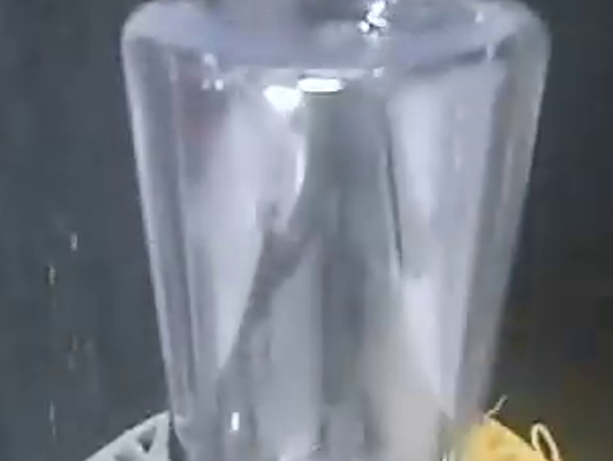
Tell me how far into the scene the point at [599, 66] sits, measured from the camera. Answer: 14.2 cm
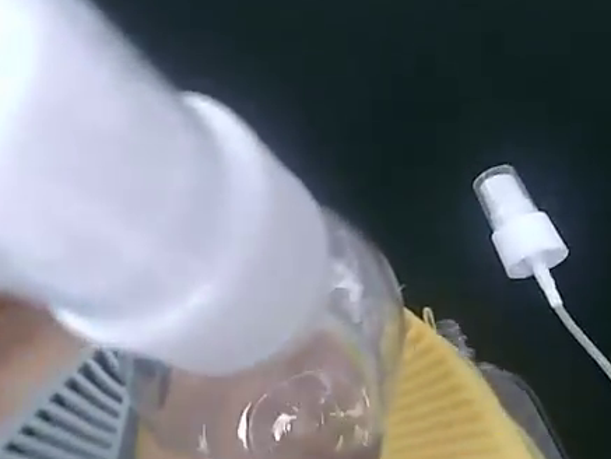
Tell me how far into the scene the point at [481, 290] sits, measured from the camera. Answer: 25.1 cm
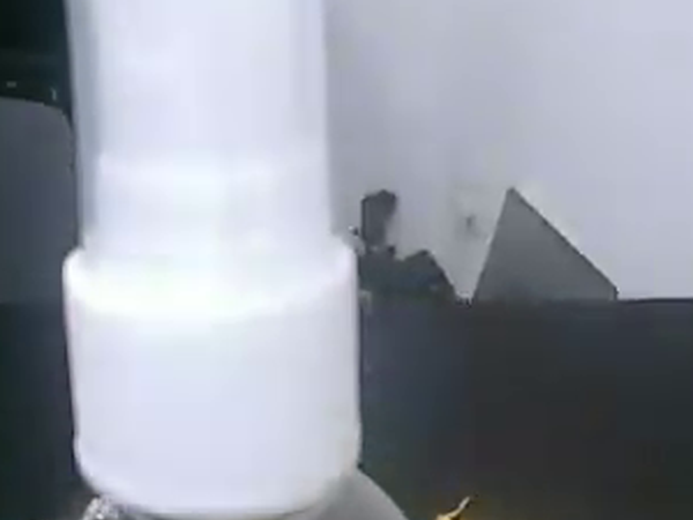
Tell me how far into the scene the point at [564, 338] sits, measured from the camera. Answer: 44.5 cm
